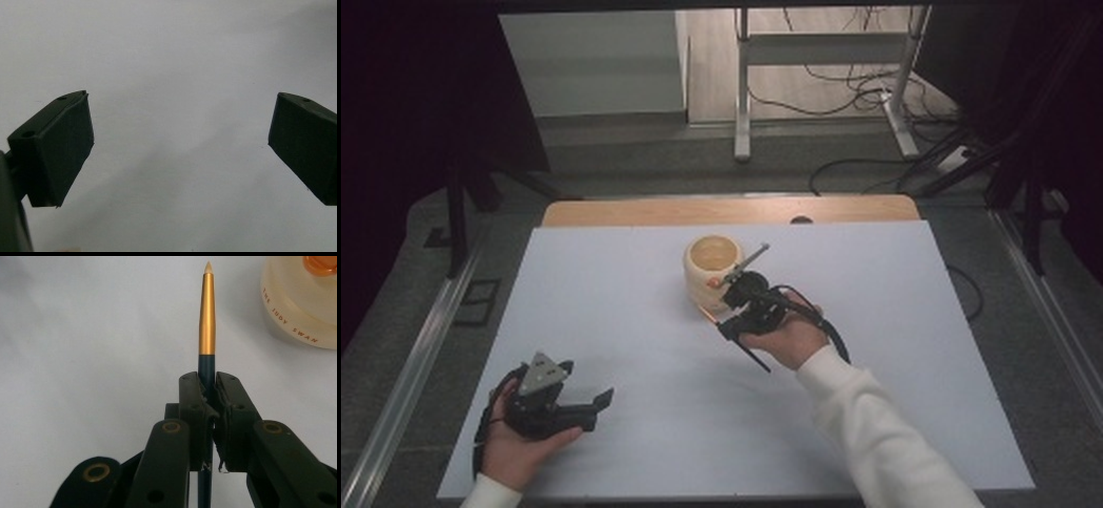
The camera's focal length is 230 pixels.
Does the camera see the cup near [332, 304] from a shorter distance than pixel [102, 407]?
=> Yes.
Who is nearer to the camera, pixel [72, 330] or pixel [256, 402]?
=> pixel [256, 402]
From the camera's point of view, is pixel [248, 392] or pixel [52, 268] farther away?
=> pixel [52, 268]
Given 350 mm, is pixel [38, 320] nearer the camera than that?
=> Yes.
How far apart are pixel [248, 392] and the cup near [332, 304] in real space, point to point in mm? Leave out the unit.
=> 77
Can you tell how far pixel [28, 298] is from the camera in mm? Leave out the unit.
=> 225
